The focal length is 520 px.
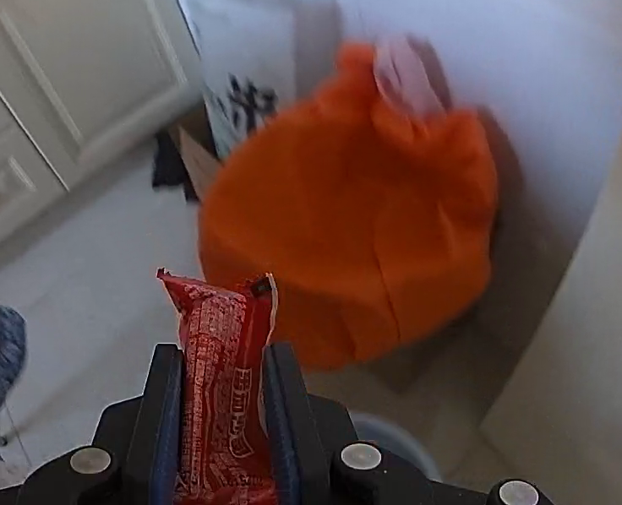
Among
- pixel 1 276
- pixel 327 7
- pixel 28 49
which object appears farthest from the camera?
pixel 1 276

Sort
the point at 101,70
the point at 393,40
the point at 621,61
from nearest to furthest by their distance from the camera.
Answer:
the point at 621,61 → the point at 393,40 → the point at 101,70

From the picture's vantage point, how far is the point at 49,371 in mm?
912

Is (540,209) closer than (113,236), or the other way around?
(540,209)

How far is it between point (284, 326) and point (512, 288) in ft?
1.12

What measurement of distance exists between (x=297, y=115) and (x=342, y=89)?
0.187 feet

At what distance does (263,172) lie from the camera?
562mm

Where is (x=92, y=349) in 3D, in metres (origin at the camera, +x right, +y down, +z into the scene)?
(-0.414, 0.191, 0.933)

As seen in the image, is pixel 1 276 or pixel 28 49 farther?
pixel 1 276

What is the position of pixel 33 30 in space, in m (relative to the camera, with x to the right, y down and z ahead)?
(-0.488, -0.402, 0.785)

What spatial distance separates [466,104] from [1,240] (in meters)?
0.97

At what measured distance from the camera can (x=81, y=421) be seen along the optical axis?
85.5cm

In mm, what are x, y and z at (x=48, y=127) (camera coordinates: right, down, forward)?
(-521, -251, 935)

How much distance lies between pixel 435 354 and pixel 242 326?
0.77m

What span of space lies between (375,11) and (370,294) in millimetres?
318

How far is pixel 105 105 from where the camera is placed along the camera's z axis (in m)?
1.00

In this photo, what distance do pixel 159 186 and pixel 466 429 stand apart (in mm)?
815

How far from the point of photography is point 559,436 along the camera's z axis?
0.53m

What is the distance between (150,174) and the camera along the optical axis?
3.799ft

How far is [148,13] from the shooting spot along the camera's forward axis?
3.059 ft

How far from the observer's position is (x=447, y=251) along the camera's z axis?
0.51 meters

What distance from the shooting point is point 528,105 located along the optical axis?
0.47 m

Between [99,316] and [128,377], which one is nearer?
[128,377]
